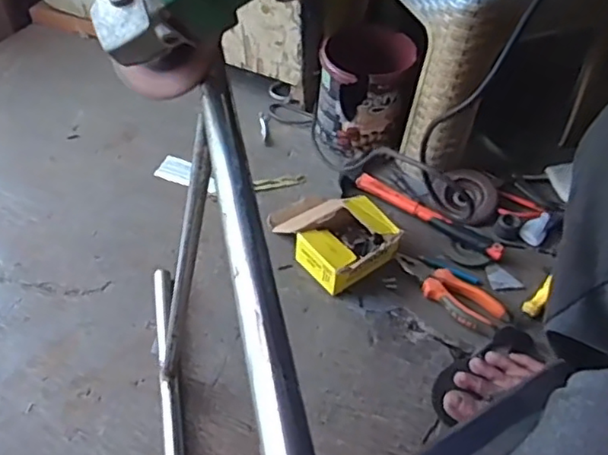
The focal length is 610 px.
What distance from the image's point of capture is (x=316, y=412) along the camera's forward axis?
69.2 centimetres

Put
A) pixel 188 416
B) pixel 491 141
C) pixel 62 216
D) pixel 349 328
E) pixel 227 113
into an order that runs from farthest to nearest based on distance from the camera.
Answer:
pixel 491 141 > pixel 62 216 > pixel 349 328 > pixel 188 416 > pixel 227 113

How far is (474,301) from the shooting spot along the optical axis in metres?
0.786

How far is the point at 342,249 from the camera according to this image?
80.5 cm

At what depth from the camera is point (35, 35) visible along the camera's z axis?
1.172m

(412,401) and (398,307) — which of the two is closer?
(412,401)

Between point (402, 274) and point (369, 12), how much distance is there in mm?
420

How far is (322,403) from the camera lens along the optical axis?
70.0 cm

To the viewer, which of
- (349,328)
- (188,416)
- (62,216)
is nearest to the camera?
(188,416)

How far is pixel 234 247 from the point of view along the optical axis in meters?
0.315

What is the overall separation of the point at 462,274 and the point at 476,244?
0.054m

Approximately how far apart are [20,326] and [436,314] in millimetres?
529

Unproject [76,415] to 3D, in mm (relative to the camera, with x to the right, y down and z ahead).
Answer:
(-260, 215, 679)

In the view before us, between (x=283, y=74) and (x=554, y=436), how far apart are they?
829 mm

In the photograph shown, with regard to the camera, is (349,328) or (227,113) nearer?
(227,113)

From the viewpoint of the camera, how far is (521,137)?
38.16 inches

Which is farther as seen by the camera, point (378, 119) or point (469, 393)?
point (378, 119)

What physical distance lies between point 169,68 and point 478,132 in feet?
2.203

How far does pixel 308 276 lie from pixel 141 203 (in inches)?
10.93

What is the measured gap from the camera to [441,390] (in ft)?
2.309

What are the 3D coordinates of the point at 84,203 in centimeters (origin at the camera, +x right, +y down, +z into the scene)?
(-33.0, -3.5, 89.1)

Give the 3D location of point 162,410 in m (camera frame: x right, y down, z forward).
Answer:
(-0.158, 0.204, 0.667)

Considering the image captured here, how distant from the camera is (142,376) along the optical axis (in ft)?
2.335
